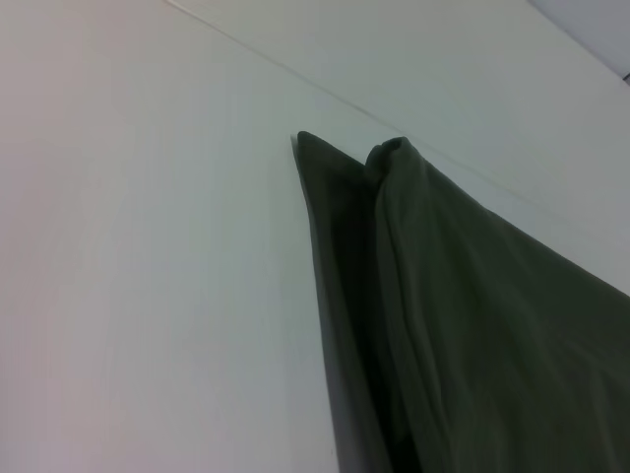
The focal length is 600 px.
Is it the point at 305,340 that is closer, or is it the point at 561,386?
the point at 305,340

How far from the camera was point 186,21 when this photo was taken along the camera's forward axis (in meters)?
0.313

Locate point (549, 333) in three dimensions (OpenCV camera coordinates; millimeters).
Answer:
(137, 53, 343)

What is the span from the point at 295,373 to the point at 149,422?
0.059 metres

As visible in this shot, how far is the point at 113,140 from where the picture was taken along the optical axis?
0.229m

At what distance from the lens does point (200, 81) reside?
28.8 cm

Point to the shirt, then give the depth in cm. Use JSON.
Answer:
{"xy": [472, 325], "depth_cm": 30.0}

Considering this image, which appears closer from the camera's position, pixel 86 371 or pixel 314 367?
pixel 86 371

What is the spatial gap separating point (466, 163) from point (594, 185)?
0.753ft

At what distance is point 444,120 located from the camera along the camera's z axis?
450 mm

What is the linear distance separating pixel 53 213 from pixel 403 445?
0.147m

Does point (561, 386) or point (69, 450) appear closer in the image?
point (69, 450)

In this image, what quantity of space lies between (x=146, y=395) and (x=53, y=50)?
0.146 meters

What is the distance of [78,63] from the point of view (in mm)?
244

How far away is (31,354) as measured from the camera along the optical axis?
16.3 centimetres

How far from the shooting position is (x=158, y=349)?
0.615ft

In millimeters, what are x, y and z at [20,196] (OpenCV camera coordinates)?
(-91, -14, 191)

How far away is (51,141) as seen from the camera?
211 mm
